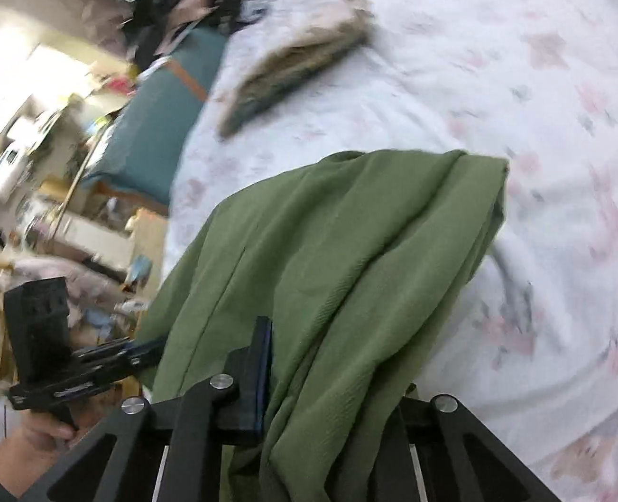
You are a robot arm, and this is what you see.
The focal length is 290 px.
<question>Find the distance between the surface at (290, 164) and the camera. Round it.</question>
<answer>The z-distance from the camera to the surface at (290, 164) is 15 inches.</answer>
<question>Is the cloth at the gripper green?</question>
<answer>Yes, it is.</answer>
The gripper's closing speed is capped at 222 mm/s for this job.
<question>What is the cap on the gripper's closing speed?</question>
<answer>The closing speed is capped at 222 mm/s.</answer>
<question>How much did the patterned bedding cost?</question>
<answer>Can't tell from the photo.</answer>
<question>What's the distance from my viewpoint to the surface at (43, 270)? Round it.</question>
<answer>The surface at (43, 270) is at a depth of 38 inches.</answer>
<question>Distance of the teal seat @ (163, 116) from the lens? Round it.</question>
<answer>From the look of it, the teal seat @ (163, 116) is 24 inches from the camera.</answer>
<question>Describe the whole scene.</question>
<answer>A dark gripper holds a piece of fabric above a pale surface covered in a floral-patterned sheet. Another folded cloth lies further back on the sheet. To the left are a hand, a second dark device and a cluttered, blurry area of the room.</answer>
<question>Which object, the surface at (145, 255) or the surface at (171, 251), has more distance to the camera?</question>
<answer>Between the surface at (145, 255) and the surface at (171, 251), the one lying at greater depth is the surface at (145, 255).</answer>
